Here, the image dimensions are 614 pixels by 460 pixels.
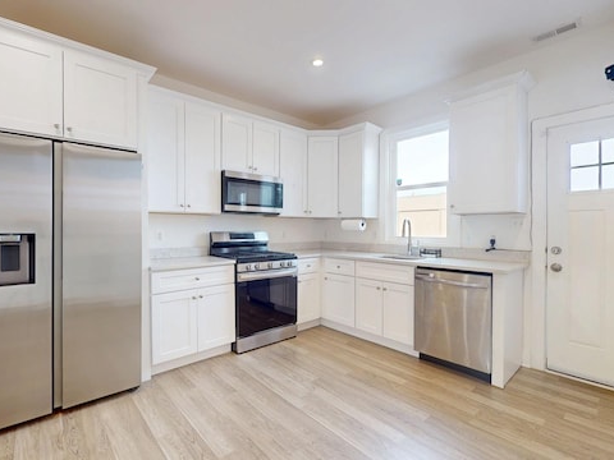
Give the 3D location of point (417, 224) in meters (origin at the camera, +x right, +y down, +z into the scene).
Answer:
(1.30, -0.07, 3.80)

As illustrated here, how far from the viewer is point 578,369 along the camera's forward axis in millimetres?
2689

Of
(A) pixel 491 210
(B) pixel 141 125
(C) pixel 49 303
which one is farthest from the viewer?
(A) pixel 491 210

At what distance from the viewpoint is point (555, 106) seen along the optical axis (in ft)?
9.17

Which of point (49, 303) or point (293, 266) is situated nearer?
point (49, 303)

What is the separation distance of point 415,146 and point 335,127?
4.44 feet

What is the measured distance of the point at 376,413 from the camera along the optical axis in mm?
2165

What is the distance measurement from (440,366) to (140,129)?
3274mm

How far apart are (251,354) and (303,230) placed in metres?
2.03

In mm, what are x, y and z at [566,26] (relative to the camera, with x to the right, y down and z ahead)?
(1997, -1579, 2534)

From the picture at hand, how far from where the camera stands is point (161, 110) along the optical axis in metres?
2.87

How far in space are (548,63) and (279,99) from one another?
104 inches

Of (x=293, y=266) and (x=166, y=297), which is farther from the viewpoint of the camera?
(x=293, y=266)

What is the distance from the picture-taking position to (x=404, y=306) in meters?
3.13

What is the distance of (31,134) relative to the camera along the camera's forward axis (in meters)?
1.98

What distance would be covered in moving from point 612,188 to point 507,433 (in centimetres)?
202

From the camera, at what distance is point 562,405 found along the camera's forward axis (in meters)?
2.31

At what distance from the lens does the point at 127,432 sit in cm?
189

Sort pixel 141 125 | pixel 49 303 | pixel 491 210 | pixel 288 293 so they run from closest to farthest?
1. pixel 49 303
2. pixel 141 125
3. pixel 491 210
4. pixel 288 293

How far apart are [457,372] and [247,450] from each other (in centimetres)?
193

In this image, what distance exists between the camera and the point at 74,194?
2.06 meters

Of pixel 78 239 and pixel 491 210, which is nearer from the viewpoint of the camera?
pixel 78 239

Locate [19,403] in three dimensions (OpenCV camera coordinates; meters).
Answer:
(-1.79, 1.08, 1.88)
